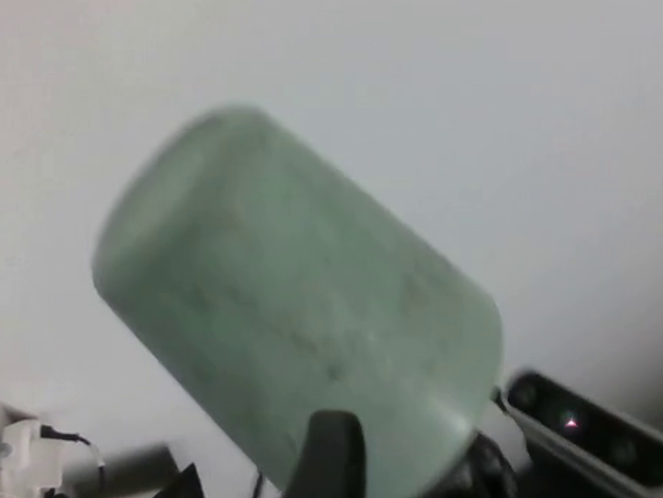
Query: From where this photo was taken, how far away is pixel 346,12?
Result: Looks like 69.1 centimeters.
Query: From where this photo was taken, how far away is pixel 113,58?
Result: Looks like 65.9 centimeters.
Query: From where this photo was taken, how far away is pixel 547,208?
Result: Looks like 115.9 centimeters.
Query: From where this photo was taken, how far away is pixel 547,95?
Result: Looks like 89.8 centimeters.
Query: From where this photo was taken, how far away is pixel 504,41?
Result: Looks like 78.9 centimeters.
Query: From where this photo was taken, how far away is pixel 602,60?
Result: Looks like 87.1 centimeters.
